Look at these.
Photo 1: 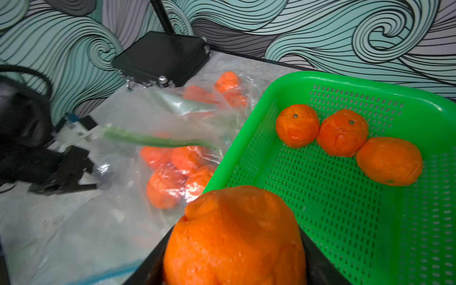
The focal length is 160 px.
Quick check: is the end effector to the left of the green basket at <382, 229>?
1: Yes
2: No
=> 1
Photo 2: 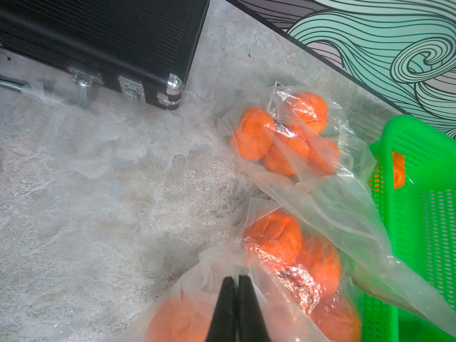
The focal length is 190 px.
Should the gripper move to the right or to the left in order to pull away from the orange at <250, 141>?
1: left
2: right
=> 1
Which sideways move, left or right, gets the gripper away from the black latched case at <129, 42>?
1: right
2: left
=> 1
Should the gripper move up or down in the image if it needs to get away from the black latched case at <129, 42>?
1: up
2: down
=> 2
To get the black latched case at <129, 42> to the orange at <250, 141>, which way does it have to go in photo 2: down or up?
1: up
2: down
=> 2
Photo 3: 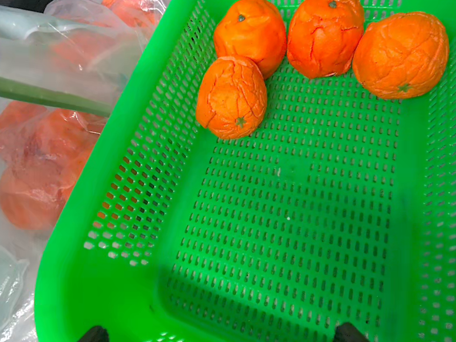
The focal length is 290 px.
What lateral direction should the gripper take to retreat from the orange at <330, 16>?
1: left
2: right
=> 1
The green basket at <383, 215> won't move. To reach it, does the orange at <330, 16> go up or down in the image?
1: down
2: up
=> 1
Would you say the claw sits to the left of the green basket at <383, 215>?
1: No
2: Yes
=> 2
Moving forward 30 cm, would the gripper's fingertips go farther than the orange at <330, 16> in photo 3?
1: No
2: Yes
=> 2
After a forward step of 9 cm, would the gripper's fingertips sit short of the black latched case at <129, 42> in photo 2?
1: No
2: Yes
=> 2
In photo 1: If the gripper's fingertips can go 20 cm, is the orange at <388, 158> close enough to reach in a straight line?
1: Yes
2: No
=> 2
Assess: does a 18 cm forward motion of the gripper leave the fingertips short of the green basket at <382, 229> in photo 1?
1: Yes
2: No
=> 2
